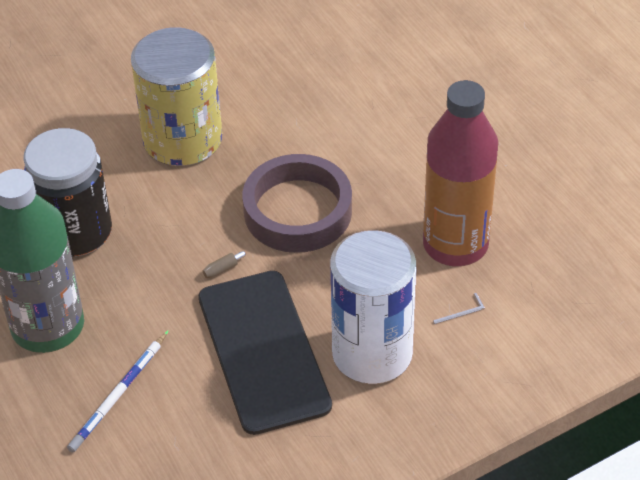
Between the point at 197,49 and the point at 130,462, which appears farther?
the point at 197,49

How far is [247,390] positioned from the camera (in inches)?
50.66

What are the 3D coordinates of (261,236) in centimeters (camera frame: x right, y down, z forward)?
(-5.1, -0.3, 139.3)

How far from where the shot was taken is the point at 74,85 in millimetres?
1536

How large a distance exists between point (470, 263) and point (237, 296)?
20.4cm

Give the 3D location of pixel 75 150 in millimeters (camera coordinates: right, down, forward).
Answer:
(-205, -75, 1335)

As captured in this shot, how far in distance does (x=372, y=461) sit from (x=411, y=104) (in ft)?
1.32

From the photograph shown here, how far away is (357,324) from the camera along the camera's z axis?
1238 mm

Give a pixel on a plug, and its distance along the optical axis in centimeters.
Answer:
(222, 264), 137.0 centimeters

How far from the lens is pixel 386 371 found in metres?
1.28

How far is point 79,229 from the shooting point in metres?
1.36

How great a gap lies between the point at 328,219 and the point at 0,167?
0.32 m

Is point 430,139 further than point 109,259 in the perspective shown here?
No

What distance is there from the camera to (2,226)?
4.030 feet

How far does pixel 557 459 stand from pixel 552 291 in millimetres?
892

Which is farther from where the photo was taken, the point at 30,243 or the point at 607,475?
the point at 30,243

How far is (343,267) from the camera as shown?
1221 mm

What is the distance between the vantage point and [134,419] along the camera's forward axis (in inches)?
50.41
